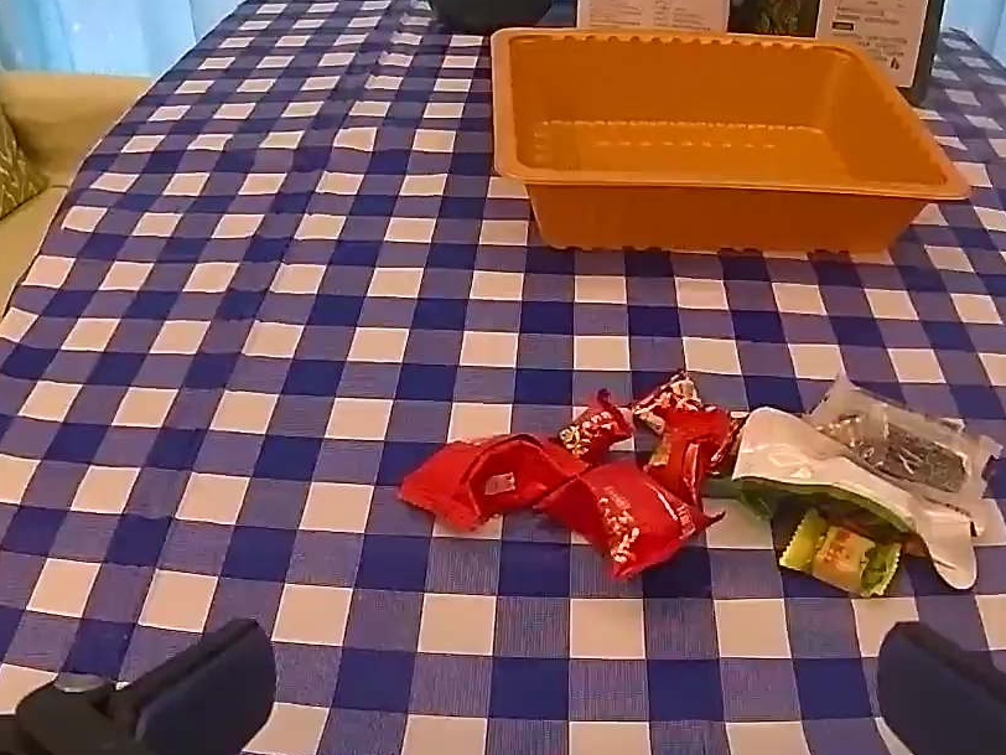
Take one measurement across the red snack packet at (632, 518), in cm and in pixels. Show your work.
Actual size ≈ 4.7 cm
Edge pixels: (583, 475), (673, 554)
Apparent size = sqrt((673 - 583)^2 + (554 - 475)^2) = 120 px
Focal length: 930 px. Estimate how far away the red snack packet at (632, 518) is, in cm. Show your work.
Depth = focal length * actual size / apparent size = 930 * 4.7 / 120 = 36.4 cm
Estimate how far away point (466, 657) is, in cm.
33.4
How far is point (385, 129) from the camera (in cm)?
64.1
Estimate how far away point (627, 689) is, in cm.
32.7
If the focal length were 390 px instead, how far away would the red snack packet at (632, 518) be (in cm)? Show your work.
Depth = focal length * actual size / apparent size = 390 * 4.7 / 120 = 15.3 cm
